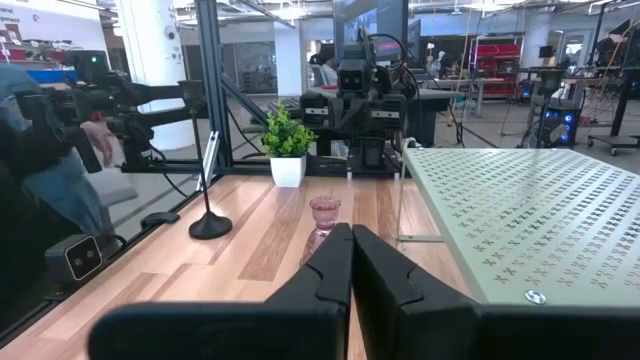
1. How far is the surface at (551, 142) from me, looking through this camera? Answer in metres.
3.220 m
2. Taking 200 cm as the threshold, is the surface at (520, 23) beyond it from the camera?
yes
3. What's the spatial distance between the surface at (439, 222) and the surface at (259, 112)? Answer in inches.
22.6 in
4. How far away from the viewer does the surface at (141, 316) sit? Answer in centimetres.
3.6 cm
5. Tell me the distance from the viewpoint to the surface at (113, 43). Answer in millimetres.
3679 mm
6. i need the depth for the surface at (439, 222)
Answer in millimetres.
250 mm
